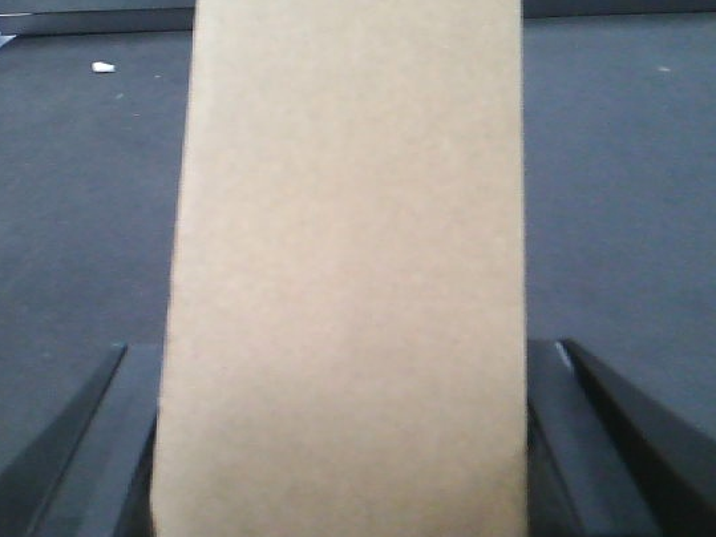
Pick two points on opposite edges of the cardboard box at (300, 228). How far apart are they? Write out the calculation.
True size ≈ 4.9 cm
Edges: (176, 228), (524, 228)
Apparent size = 524 - 176 = 348 px
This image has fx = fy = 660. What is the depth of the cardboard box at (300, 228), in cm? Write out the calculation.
Distance = focal length * true size / apparent size = 660 * 4.9 / 348 = 9.3 cm
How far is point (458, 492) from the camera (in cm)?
8.7
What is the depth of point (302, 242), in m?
0.092
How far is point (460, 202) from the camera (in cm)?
9.2
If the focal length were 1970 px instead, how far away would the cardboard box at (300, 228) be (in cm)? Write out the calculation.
Distance = focal length * true size / apparent size = 1970 * 4.9 / 348 = 27.7 cm
